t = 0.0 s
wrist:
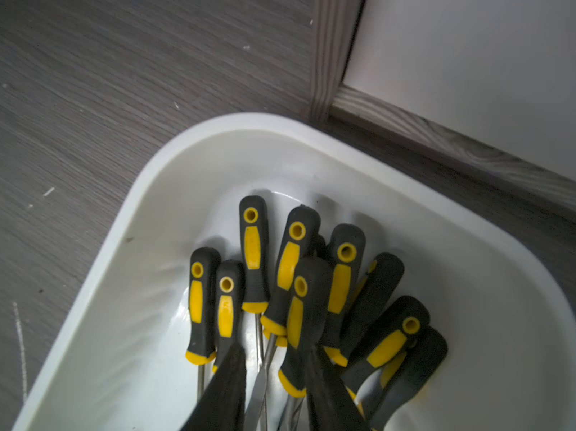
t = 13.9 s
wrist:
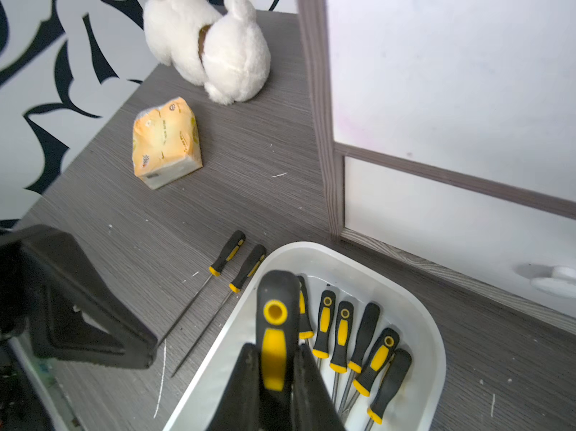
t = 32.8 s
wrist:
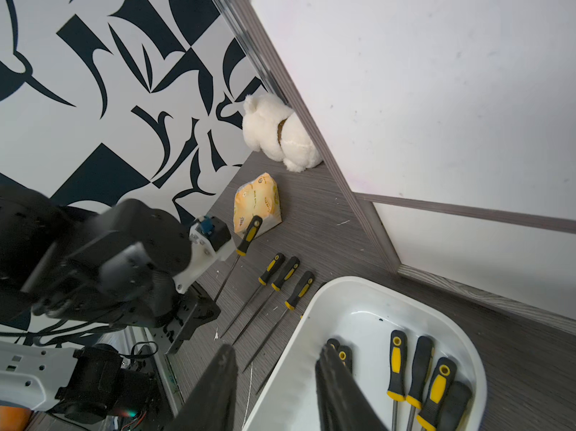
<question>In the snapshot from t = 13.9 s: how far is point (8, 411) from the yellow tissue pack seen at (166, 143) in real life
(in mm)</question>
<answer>382 millimetres.</answer>
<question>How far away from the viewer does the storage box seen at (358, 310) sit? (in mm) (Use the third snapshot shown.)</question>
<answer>307 millimetres.</answer>
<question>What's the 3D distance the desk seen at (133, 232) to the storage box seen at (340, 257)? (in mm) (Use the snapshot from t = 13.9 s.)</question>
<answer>332 millimetres.</answer>
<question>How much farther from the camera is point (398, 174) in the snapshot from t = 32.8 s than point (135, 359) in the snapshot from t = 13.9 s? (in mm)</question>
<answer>37 millimetres.</answer>
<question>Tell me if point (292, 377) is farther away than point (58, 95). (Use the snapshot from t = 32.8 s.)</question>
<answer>No.</answer>
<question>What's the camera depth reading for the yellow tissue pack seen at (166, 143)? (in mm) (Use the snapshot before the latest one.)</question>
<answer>373 millimetres.</answer>
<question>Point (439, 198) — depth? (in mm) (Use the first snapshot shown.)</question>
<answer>78 millimetres.</answer>
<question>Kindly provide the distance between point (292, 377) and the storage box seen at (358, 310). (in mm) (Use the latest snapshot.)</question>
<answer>109 millimetres.</answer>
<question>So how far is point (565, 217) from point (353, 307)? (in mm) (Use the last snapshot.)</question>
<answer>220 millimetres.</answer>
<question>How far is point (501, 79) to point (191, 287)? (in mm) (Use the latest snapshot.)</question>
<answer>303 millimetres.</answer>
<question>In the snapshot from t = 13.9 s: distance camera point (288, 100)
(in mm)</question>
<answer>408 millimetres.</answer>
